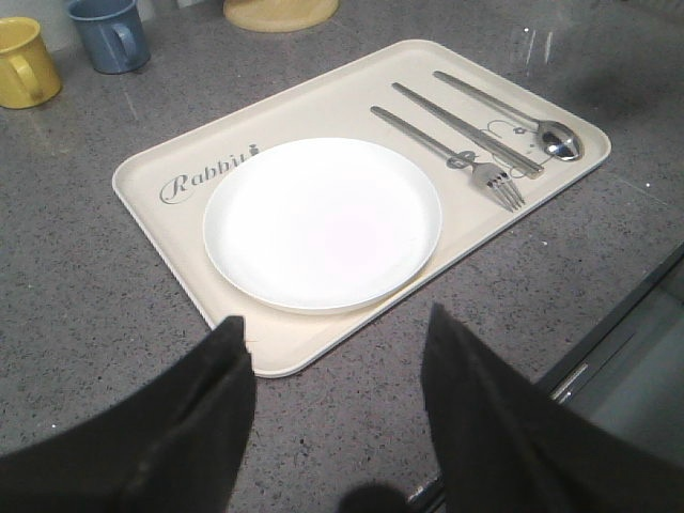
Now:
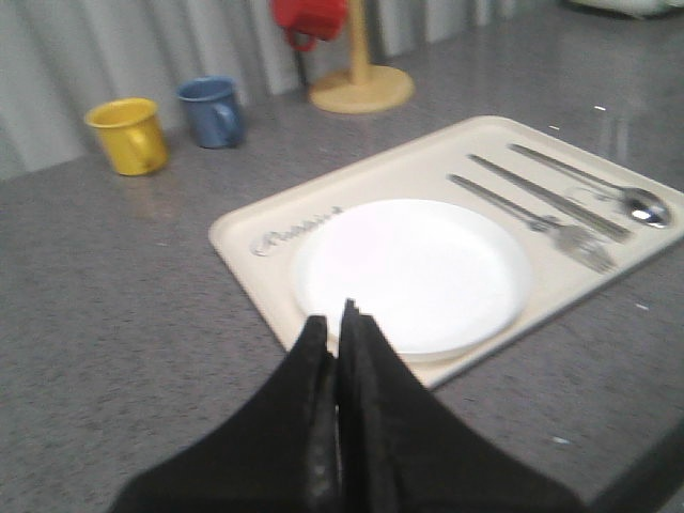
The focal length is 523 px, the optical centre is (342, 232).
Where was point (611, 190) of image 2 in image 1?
[529, 123]
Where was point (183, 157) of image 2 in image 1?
[78, 86]
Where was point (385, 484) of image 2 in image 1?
on the gripper
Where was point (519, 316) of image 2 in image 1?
[432, 259]
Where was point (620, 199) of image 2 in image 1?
[536, 132]
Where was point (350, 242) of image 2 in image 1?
[265, 185]
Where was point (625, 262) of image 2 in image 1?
[534, 198]
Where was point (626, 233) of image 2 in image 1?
[538, 168]
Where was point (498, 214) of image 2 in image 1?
[418, 150]
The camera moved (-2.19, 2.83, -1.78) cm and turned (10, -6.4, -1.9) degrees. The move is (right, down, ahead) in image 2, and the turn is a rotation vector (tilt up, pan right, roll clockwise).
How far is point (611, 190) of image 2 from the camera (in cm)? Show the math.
In image 1: (529, 123)
Lens distortion: small
Without the rotation = (529, 123) rotated by (-10, 6.4, 1.9) degrees = (596, 220)
Parallax in y = 220 - 190 = 30 px
Pixels from centre = 220 - 232 = -12 px
Depth = (focal length * move down - pixels from centre * move ahead) / parallax = (523 * 2.83 - (-12) * (-1.78)) / 30 = (1480.09 - 21.36) / 30 = 1458.73 / 30 = 48.6 cm
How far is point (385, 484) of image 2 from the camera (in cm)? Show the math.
In image 1: it moves with the camera, so can't triangulate
Depth by eye: about 6.5 cm
